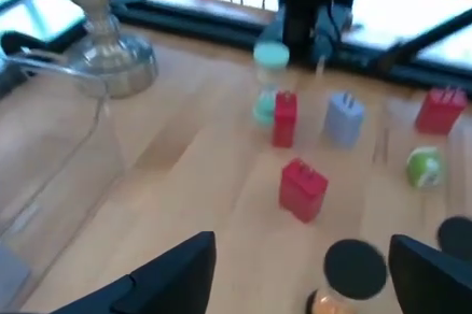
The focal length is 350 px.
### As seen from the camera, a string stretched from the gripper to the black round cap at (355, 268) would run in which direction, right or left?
right

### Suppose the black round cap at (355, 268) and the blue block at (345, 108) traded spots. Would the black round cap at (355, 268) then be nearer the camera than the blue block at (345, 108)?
no

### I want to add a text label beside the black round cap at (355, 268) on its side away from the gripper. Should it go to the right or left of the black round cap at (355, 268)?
right

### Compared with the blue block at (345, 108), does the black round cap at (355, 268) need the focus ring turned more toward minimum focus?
yes

